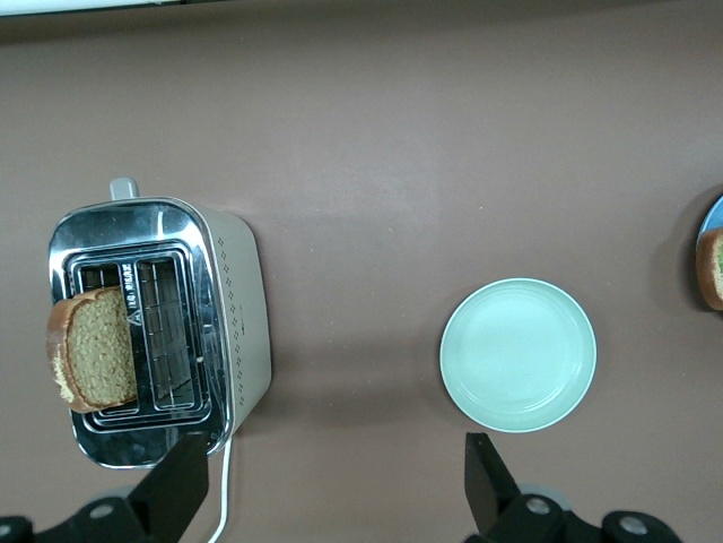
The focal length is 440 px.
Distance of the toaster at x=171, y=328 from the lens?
43.4 cm

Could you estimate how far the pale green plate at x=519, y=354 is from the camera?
56.9 cm

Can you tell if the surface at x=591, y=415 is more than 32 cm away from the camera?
yes

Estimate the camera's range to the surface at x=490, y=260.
57.0 cm

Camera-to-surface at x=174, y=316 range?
44.2 cm

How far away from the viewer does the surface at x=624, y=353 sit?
57.4 cm

